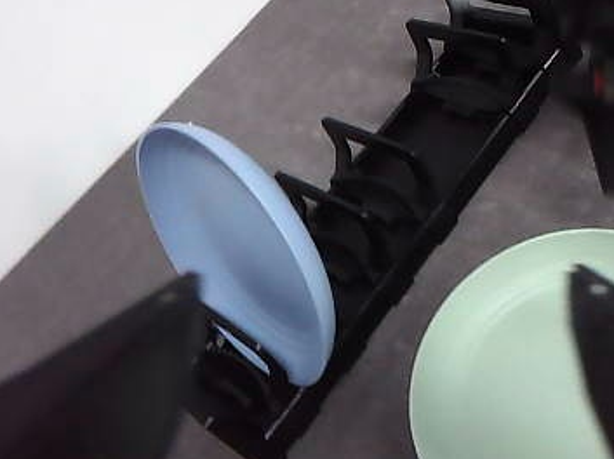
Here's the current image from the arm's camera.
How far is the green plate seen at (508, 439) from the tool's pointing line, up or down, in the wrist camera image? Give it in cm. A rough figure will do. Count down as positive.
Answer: +26
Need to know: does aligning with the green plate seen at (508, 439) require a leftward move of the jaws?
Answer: Nope
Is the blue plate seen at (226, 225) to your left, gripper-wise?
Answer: Yep
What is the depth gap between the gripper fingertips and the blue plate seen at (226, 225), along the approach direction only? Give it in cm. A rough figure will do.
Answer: 38
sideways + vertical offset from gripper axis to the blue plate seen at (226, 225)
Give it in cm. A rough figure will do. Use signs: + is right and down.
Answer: (-11, +18)
